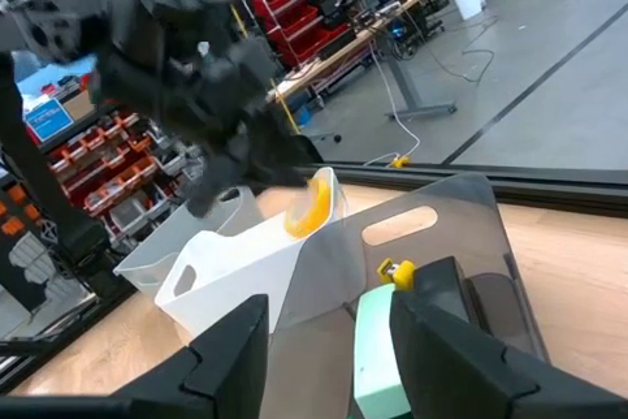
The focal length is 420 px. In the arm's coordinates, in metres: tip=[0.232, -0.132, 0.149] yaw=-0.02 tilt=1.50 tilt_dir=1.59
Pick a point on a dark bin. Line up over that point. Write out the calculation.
Dark bin: pixel (441, 247)
Spot straight below the gripper: below the image
Gap right in the image ≈ 0.049 m
Gap up in the image ≈ 0.180 m
Image right, in the arm's axes = (cos(yaw), sin(yaw)) = (cos(-0.02), sin(-0.02)) = (1.000, -0.020)
Image up, in the arm's axes = (-sin(yaw), cos(yaw)) = (0.020, 1.000)
Move = gap right · image right + gap up · image up = 0.049 · (1.000, -0.020) + 0.180 · (0.020, 1.000) = (0.053, 0.179) m
Target = tip + move = (0.232, -0.132) + (0.053, 0.179) = (0.285, 0.047) m
Length of the move = √(0.053² + 0.179²) = 0.187 m
Lined up to begin with (within 0.02 m)? 0.187 ≥ 0.02, so no
